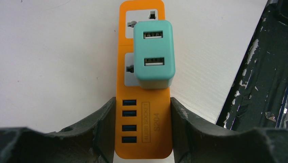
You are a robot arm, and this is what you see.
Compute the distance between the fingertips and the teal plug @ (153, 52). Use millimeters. 70 mm
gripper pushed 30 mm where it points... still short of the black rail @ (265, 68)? Yep
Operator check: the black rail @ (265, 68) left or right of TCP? Right
